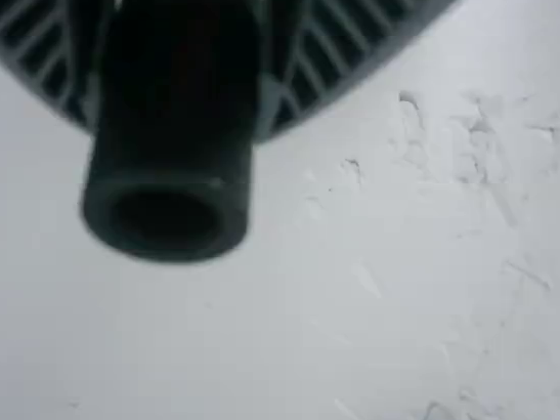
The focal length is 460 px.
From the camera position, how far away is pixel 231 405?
0.237 metres

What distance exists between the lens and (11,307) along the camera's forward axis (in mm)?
243

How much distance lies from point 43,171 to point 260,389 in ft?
0.521

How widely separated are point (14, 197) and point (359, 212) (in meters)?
0.179

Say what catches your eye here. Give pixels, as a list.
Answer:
- sleeve (172, 143)

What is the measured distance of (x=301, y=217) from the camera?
23.9 centimetres

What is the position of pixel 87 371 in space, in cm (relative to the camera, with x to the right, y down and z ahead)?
(-9.9, 8.3, 24.1)

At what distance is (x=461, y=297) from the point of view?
0.772 feet

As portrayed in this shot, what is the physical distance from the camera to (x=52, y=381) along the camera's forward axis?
24.1cm

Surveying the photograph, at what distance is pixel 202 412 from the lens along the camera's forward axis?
0.237m

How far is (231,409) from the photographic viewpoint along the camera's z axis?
237 millimetres

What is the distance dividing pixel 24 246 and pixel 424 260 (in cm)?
20.7

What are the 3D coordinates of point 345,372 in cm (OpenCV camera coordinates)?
(3.4, 8.4, 23.6)

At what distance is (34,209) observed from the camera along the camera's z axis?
24.4 cm

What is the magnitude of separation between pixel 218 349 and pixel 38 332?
93 mm
